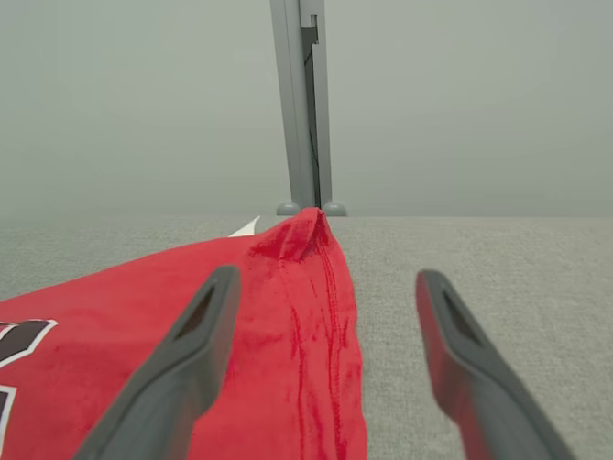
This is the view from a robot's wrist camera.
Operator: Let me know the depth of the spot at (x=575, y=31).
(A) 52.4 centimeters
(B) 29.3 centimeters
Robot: (A) 52.4 centimeters
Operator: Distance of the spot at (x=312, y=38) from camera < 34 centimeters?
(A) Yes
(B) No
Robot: (B) No
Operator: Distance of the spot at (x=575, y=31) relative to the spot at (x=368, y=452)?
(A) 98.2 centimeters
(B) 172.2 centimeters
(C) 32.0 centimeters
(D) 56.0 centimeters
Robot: (D) 56.0 centimeters
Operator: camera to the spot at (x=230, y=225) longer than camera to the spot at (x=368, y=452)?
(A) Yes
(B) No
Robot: (A) Yes
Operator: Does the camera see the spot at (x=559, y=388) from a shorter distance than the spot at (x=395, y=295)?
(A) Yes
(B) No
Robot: (A) Yes
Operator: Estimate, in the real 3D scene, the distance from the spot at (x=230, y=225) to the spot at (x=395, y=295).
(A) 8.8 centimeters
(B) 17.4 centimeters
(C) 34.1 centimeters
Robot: (B) 17.4 centimeters
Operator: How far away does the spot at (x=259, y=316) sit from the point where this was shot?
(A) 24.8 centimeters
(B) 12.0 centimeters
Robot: (A) 24.8 centimeters
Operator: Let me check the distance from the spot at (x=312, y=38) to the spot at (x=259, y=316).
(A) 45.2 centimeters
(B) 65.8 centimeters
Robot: (A) 45.2 centimeters
